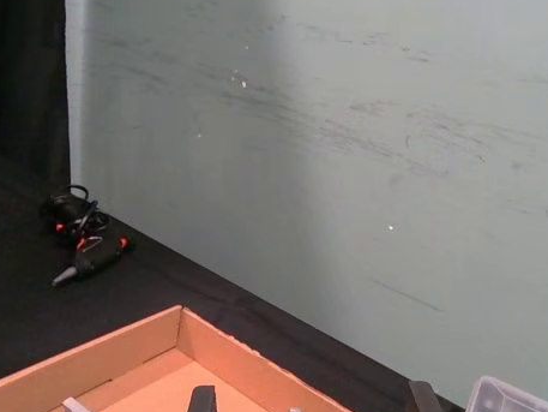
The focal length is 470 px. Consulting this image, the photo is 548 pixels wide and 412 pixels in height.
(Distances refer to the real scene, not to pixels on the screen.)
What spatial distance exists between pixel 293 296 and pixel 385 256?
18.7 cm

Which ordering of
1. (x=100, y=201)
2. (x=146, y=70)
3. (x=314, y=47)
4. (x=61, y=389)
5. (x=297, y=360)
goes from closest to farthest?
(x=61, y=389) → (x=297, y=360) → (x=314, y=47) → (x=146, y=70) → (x=100, y=201)

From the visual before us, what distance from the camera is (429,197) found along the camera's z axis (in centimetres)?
63.9

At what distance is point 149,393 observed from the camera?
1.114 feet

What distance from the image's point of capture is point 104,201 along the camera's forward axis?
3.423 feet

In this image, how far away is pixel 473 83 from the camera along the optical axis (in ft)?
1.932

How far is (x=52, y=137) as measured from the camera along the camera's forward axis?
3.212 ft

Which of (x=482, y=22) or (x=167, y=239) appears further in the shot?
(x=167, y=239)

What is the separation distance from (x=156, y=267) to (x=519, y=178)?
0.442 meters

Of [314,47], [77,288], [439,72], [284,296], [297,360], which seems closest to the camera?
[297,360]

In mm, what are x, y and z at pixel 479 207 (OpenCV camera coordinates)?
(263, 2, 603)

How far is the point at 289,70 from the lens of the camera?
0.738m

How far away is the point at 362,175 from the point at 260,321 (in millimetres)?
316

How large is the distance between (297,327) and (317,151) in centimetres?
33.8

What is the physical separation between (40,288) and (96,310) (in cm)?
6.0

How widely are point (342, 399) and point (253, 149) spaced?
0.496 meters

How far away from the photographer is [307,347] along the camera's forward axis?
433mm

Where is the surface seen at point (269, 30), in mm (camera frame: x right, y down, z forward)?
(-7, -271, 749)

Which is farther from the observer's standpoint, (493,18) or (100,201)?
(100,201)

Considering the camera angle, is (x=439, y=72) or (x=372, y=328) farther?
(x=372, y=328)

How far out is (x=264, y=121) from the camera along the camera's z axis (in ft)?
2.546

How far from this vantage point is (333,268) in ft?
2.431

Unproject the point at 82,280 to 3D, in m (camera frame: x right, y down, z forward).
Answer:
(-0.189, 0.073, 0.461)
